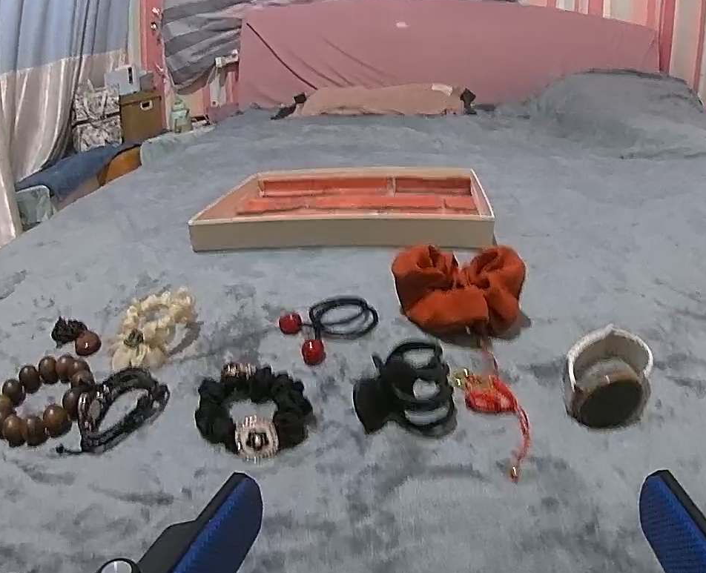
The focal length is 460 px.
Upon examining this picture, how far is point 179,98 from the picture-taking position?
2.231 meters

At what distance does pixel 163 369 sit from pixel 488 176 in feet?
2.098

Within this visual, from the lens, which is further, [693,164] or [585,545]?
[693,164]

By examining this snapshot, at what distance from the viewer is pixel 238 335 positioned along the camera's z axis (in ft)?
1.083

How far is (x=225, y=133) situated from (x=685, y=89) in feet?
5.742

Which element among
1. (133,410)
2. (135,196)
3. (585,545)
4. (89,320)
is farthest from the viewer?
(135,196)

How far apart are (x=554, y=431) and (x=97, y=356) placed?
0.342 m

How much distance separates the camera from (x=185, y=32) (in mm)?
1996

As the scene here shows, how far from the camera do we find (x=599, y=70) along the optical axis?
1.640 metres

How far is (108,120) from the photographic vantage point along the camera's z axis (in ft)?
6.434

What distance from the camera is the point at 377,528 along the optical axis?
0.590 feet

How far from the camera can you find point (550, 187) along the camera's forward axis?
2.260ft

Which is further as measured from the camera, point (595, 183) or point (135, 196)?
point (135, 196)

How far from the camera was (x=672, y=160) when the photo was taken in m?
0.697

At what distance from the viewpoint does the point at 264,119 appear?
5.469 feet

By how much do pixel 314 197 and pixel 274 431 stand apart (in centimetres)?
47.9

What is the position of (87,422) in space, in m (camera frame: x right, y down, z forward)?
(-0.174, 0.077, 0.248)

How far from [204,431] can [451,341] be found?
0.575ft

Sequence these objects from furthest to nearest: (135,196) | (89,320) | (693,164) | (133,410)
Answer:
1. (135,196)
2. (693,164)
3. (89,320)
4. (133,410)

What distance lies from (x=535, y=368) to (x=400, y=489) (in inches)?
5.26

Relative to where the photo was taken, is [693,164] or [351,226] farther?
[693,164]

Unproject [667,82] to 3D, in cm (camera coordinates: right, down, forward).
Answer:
(122.7, -91.2, 143.8)

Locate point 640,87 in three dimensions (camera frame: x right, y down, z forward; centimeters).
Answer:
(107.7, -84.8, 144.3)
